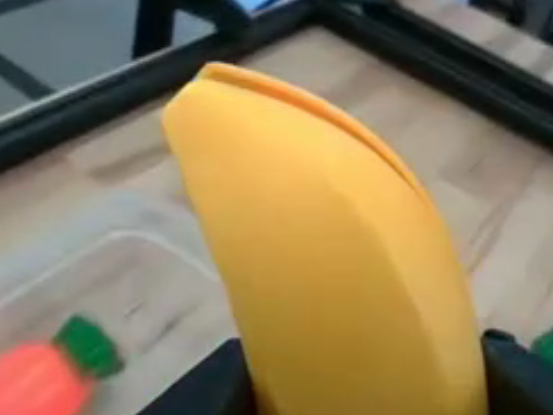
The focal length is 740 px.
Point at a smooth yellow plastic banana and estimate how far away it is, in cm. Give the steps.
Location: (329, 246)
Edges: (250, 362), (477, 330)
Apparent size = sqrt((477 - 250)^2 + (362 - 330)^2) = 229 px
Physical size: about 2.6 cm
Depth = focal length * physical size / apparent size = 740 * 2.6 / 229 = 8.4 cm
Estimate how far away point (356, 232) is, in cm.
7.6
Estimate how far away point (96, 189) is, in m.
0.439
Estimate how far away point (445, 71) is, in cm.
61.7
